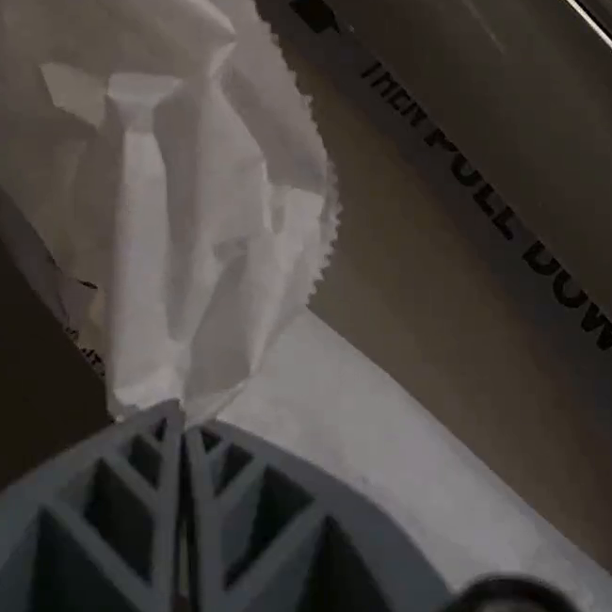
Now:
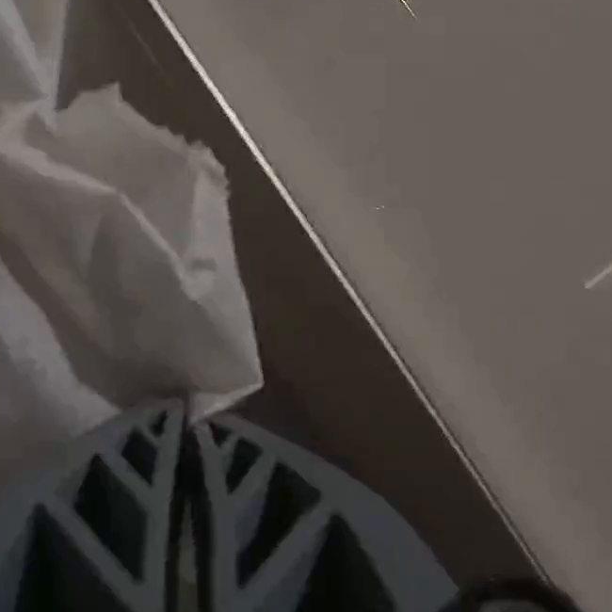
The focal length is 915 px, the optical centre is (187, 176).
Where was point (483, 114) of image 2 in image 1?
out of view
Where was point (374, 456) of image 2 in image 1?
out of view
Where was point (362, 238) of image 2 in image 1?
out of view
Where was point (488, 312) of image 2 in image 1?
out of view
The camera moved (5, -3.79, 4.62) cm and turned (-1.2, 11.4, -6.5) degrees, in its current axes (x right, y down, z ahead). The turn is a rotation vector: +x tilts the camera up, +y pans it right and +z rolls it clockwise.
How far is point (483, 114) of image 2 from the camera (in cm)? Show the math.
Same point in image 1: out of view, so can't triangulate
Estimated depth ≈ 13.2 cm
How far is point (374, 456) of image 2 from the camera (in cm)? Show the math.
Same point in image 1: out of view, so can't triangulate
Estimated depth ≈ 12.2 cm
